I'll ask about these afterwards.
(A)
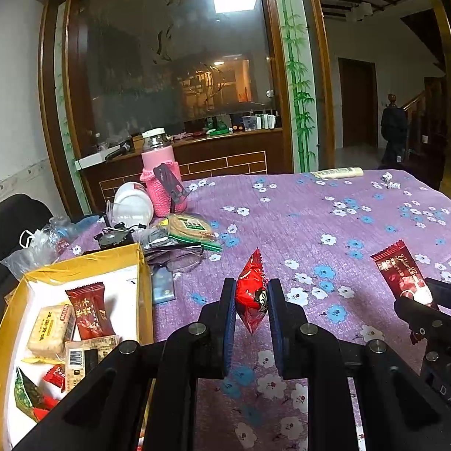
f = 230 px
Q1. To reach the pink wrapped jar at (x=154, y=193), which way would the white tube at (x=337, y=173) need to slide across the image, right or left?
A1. left

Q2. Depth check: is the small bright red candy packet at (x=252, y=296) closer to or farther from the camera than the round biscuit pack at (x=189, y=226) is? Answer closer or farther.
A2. closer

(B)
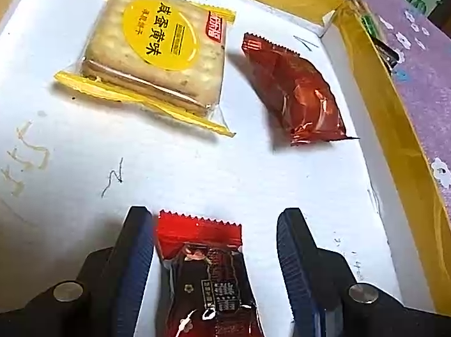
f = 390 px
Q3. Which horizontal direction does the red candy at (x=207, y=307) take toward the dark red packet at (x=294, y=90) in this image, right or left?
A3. right

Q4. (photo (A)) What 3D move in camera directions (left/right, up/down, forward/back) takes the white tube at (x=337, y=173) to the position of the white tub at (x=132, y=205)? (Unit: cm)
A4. 46.1 centimetres to the left, 10.3 centimetres down, 17.5 centimetres back

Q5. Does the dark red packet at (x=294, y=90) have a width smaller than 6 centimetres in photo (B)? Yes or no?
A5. yes

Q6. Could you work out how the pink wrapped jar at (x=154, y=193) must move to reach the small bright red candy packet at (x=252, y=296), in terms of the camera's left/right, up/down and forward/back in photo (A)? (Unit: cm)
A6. 19.7 centimetres to the right, 9.8 centimetres down, 33.1 centimetres back

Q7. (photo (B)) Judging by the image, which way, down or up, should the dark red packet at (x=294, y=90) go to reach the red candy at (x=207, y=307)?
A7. down

